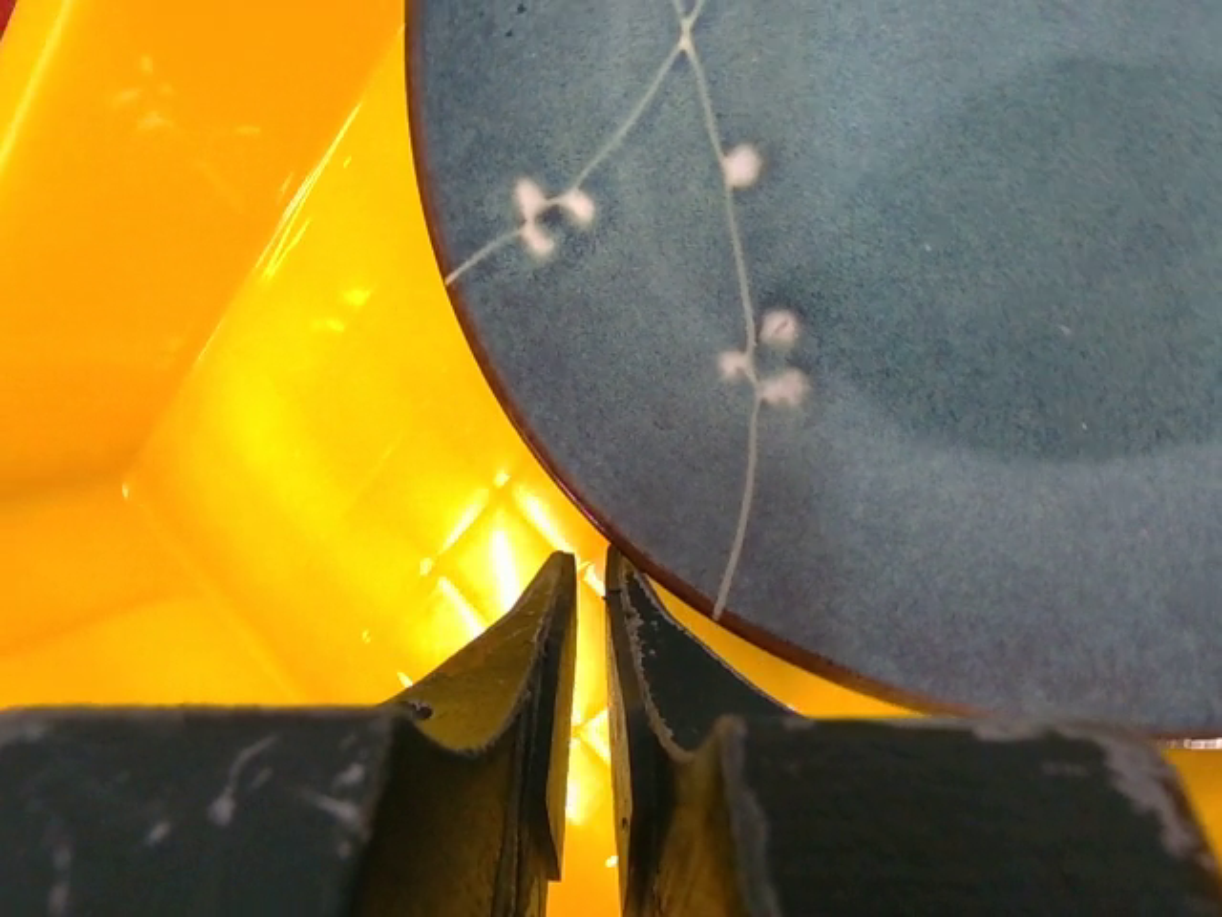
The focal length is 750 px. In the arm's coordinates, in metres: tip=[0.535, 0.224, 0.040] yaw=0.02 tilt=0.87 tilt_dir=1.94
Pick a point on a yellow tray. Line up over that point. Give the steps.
Yellow tray: pixel (273, 495)
Where the gripper would land: (614, 555)
Gap right in the picture ≈ -0.095 m
Gap up in the picture ≈ 0.008 m
Picture right, in the arm's axes = (cos(yaw), sin(yaw)) = (cos(0.02), sin(0.02)) = (1.000, 0.020)
Picture up, in the arm's axes = (-sin(yaw), cos(yaw)) = (-0.020, 1.000)
Move = gap right · picture right + gap up · picture up = -0.095 · (1.000, 0.020) + 0.008 · (-0.020, 1.000) = (-0.095, 0.006) m
Target = tip + move = (0.535, 0.224) + (-0.095, 0.006) = (0.440, 0.230) m
Distance to move = √((-0.095)² + 0.006²) = 0.095 m
Lined up already (within 0.02 m)? 0.095 ≥ 0.02, so no
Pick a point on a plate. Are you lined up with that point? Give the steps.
Plate: pixel (837, 287)
Where the gripper would land: (614, 555)
Gap right in the picture ≈ 0.044 m
Gap up in the picture ≈ 0.053 m
Picture right, in the arm's axes = (cos(yaw), sin(yaw)) = (cos(0.02), sin(0.02)) = (1.000, 0.020)
Picture up, in the arm's axes = (-sin(yaw), cos(yaw)) = (-0.020, 1.000)
Move = gap right · picture right + gap up · picture up = 0.044 · (1.000, 0.020) + 0.053 · (-0.020, 1.000) = (0.043, 0.054) m
Target = tip + move = (0.535, 0.224) + (0.043, 0.054) = (0.578, 0.278) m
Distance to move = √(0.043² + 0.054²) = 0.069 m
Lined up (within 0.02 m)? 0.069 ≥ 0.02, so no
